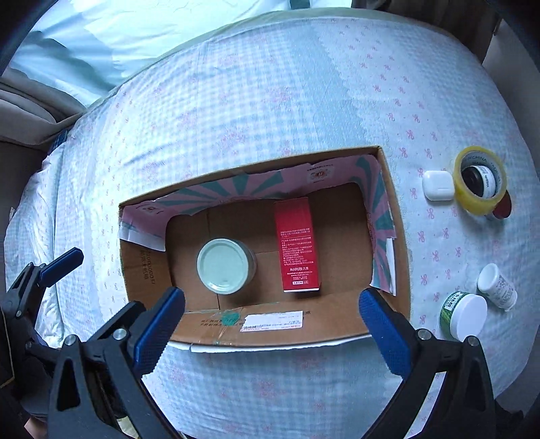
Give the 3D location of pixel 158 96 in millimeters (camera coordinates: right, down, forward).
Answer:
(-254, -307, 346)

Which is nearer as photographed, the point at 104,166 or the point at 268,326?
the point at 268,326

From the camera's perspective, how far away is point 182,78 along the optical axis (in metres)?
0.33

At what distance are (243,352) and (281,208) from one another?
0.22 meters

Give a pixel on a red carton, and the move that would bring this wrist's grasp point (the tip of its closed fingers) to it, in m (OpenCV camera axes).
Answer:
(297,243), offset (0.029, -0.023, 0.099)

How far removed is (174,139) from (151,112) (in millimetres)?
130

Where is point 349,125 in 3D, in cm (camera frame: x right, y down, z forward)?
(11.5, -15.3, 25.6)

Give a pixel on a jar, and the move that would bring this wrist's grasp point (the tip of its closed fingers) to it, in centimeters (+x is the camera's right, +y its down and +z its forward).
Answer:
[225, 265], offset (-5.6, 0.5, 11.7)

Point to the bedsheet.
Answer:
(236,101)

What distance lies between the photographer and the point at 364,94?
0.826 feet

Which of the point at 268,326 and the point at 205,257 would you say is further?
the point at 205,257

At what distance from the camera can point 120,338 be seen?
61mm

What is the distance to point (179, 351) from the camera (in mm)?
298

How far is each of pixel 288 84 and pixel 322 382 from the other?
0.47 metres

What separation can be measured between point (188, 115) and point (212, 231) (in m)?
0.23

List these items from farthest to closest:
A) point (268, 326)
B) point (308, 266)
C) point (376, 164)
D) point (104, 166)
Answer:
1. point (104, 166)
2. point (308, 266)
3. point (268, 326)
4. point (376, 164)

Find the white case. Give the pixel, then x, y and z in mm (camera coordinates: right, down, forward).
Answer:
(438, 186), at (235, -63, 214)

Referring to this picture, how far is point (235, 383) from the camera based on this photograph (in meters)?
0.27

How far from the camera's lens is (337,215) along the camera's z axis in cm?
25.4

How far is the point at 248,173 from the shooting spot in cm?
19.0

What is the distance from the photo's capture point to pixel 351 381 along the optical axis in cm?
23.4

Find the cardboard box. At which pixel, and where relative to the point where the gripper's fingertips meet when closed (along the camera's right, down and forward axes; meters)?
(386, 233), offset (0.112, -0.034, 0.049)
